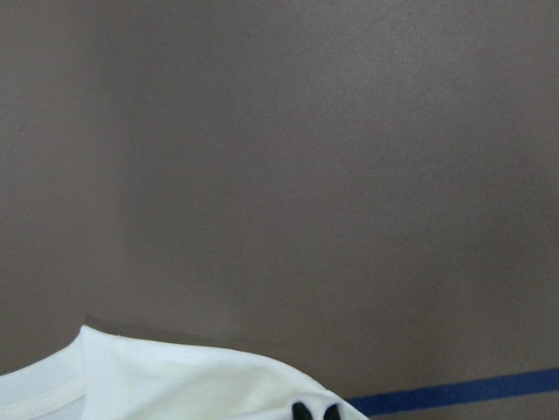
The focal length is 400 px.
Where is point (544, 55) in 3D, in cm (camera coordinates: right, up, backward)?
(12.8, 7.4, -19.5)

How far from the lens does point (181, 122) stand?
227mm

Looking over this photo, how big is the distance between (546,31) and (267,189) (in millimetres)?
157

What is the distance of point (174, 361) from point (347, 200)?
12.5 centimetres

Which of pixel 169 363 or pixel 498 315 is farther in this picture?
pixel 169 363

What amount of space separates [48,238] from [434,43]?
0.787 feet

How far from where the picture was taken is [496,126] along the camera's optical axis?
0.20 m

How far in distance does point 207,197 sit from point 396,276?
0.354 feet

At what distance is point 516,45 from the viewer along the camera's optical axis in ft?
0.65

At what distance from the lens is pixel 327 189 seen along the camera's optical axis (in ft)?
0.69

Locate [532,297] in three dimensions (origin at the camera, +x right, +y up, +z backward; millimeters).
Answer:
(119, -42, -190)

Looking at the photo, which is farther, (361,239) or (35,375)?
(35,375)

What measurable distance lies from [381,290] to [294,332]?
0.05 metres

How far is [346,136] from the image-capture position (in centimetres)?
21.0

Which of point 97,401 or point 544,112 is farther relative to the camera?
point 97,401

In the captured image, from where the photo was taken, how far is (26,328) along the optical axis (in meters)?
0.23

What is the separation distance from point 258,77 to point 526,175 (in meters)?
0.14

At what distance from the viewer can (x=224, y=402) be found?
0.21 meters

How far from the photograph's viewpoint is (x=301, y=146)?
0.702 ft

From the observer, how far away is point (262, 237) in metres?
0.21

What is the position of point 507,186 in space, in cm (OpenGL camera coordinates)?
(11.0, 1.1, -19.5)
